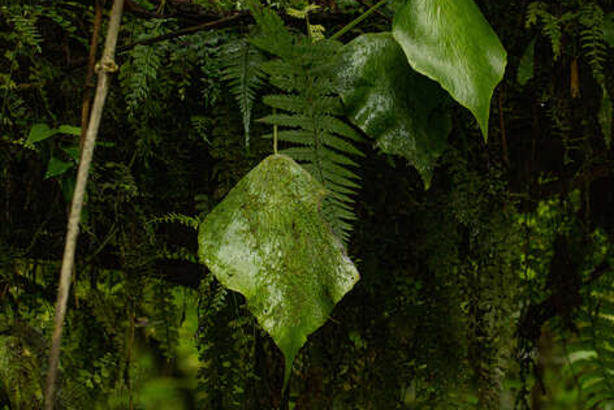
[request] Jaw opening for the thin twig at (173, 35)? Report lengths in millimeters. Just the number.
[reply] 9
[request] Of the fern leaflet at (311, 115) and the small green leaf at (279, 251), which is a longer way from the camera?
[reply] fern leaflet
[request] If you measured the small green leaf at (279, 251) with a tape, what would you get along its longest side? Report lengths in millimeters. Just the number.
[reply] 213
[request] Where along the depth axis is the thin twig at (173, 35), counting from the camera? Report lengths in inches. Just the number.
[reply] 35.1
